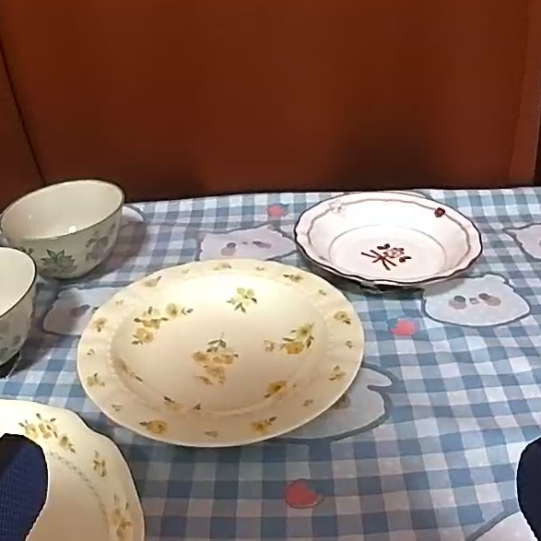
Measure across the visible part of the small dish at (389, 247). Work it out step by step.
True span ~ 17.6 cm
Opposite edges: (295, 241), (482, 241)
Span in the image = 482 - 295 = 187 px
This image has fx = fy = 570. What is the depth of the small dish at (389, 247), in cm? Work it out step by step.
Depth = focal length * true span / span in the image = 570 * 17.6 / 187 = 53.6 cm
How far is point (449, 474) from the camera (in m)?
0.333
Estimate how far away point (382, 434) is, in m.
0.364
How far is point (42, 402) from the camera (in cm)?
39.4
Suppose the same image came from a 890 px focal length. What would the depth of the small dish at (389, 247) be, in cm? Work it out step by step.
Depth = focal length * true span / span in the image = 890 * 17.6 / 187 = 83.8 cm
